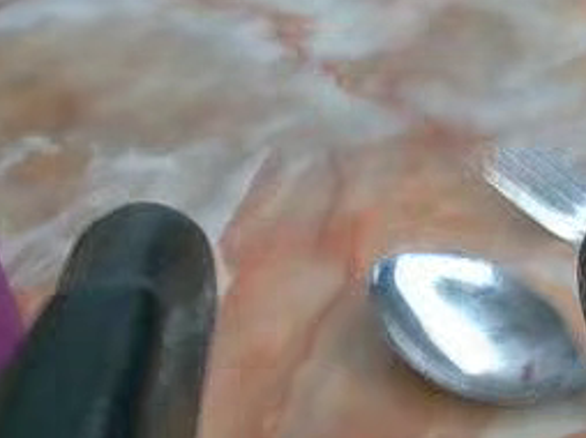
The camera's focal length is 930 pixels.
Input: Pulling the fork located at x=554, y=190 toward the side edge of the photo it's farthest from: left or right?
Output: Left
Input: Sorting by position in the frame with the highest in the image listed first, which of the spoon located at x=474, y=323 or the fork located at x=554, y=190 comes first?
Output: The fork
